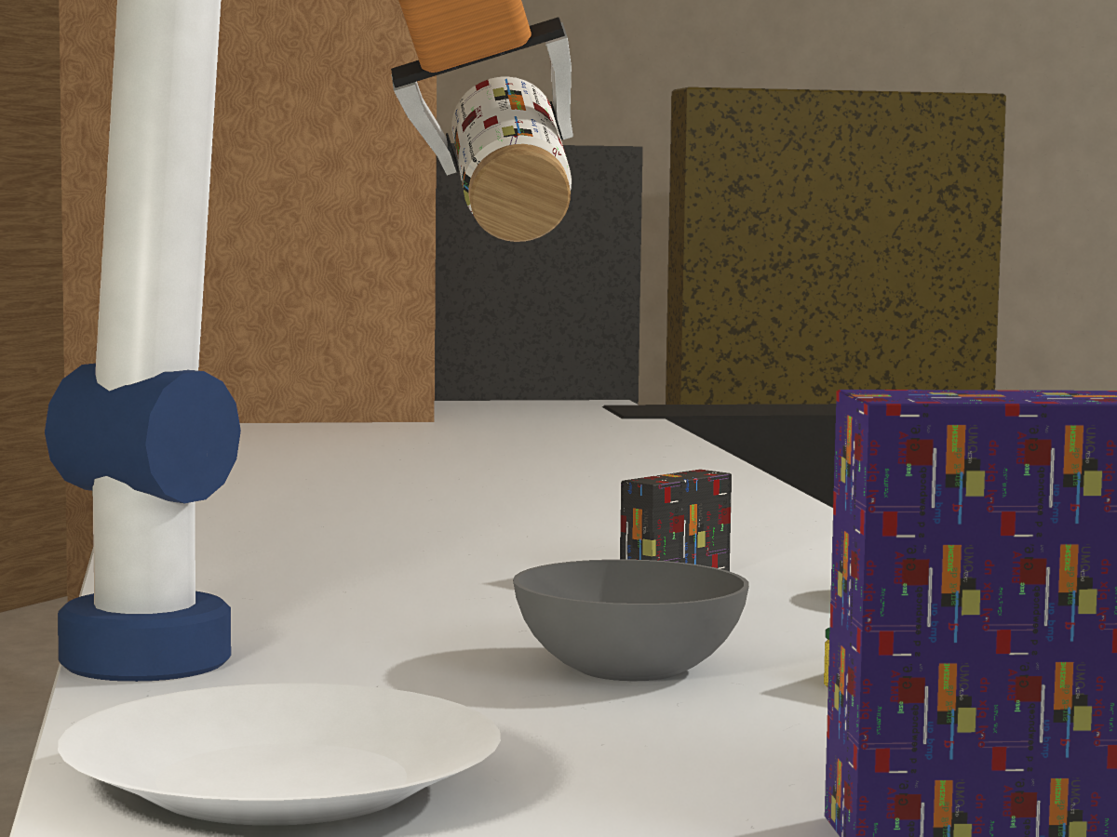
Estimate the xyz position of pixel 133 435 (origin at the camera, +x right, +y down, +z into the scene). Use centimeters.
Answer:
(-23.4, 0.9, 115.4)

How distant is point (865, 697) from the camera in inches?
34.40

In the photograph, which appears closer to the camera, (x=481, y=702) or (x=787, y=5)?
(x=481, y=702)

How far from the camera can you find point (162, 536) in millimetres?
1185

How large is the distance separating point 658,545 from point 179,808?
596 mm

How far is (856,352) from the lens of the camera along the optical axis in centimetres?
375.7

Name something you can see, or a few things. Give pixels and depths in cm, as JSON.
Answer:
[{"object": "plate", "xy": [279, 750], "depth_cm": 102.2}, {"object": "bowl", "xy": [630, 627], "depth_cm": 114.9}]

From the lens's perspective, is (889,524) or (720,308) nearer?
(889,524)

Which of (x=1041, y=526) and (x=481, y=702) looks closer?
(x=1041, y=526)

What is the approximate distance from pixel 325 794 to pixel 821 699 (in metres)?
0.322

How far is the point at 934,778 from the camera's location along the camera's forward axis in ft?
2.890

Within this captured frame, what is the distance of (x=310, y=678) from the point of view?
1185 mm

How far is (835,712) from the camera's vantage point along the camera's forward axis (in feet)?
3.010

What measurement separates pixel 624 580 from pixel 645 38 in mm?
3847

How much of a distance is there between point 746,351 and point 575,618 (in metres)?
2.597

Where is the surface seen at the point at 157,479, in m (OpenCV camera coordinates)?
(-0.221, 0.034, 1.158)

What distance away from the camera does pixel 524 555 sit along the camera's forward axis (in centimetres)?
157.8

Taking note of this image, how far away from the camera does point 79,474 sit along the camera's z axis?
1.195 metres
